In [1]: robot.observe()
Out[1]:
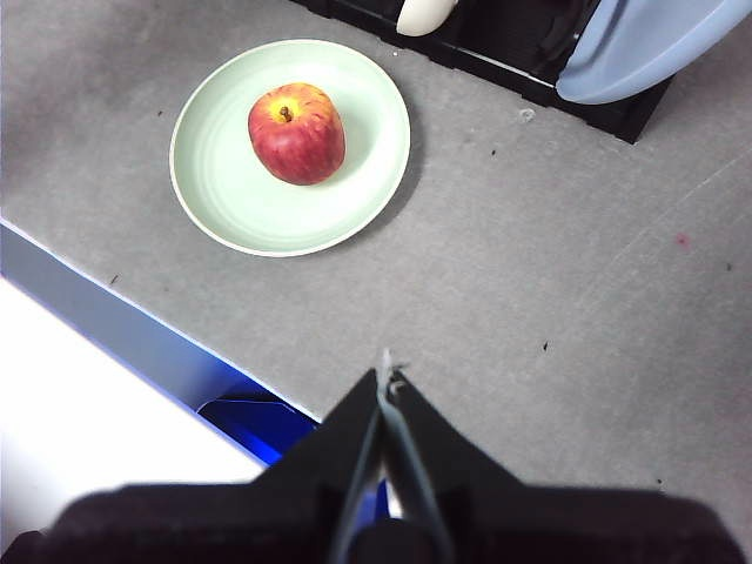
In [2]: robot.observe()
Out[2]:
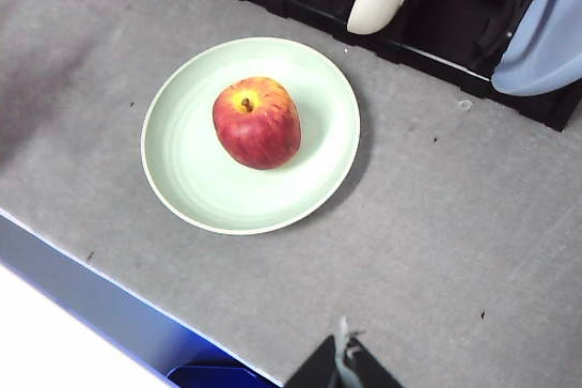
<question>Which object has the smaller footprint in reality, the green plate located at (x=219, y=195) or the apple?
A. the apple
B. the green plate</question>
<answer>A. the apple</answer>
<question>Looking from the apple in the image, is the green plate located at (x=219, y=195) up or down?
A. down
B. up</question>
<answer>A. down</answer>
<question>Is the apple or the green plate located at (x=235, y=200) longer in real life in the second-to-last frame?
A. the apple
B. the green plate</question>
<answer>B. the green plate</answer>
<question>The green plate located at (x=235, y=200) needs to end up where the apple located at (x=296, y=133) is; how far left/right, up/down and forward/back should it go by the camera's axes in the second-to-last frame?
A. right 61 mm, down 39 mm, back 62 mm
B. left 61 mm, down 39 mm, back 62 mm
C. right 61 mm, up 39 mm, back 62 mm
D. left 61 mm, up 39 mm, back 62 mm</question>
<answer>C. right 61 mm, up 39 mm, back 62 mm</answer>
